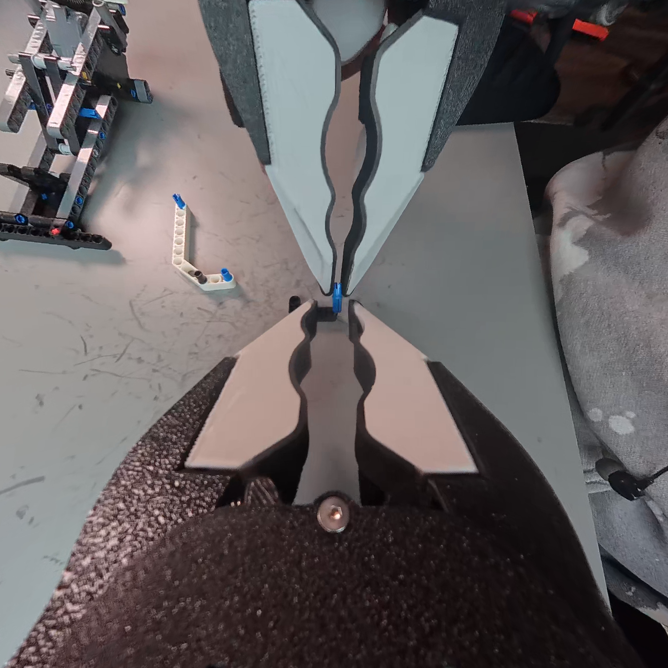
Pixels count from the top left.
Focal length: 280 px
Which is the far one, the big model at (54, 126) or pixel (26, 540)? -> Looks like the big model at (54, 126).
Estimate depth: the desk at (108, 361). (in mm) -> Close to 169 millimetres.
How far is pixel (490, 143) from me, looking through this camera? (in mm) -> Pixel (490, 143) sits about 251 millimetres away.
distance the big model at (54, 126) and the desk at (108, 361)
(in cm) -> About 15.3 centimetres apart.
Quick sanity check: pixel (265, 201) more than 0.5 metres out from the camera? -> No
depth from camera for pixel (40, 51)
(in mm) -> That's 191 millimetres.
